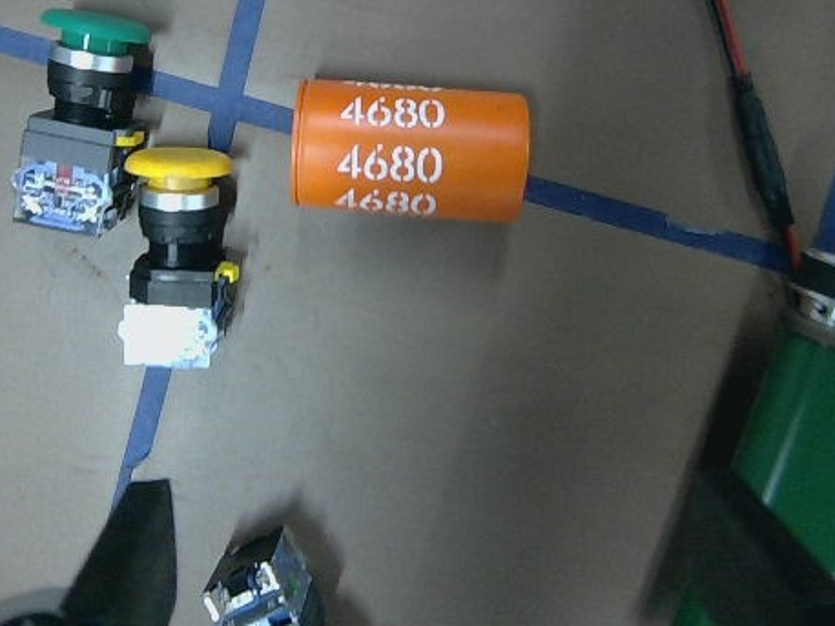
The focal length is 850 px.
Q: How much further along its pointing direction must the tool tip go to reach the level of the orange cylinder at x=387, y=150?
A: 12.9 centimetres
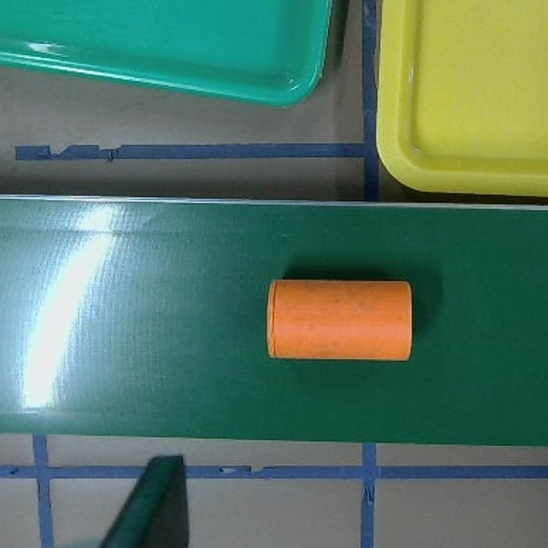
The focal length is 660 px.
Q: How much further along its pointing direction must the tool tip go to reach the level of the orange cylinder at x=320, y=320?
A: 20.7 centimetres
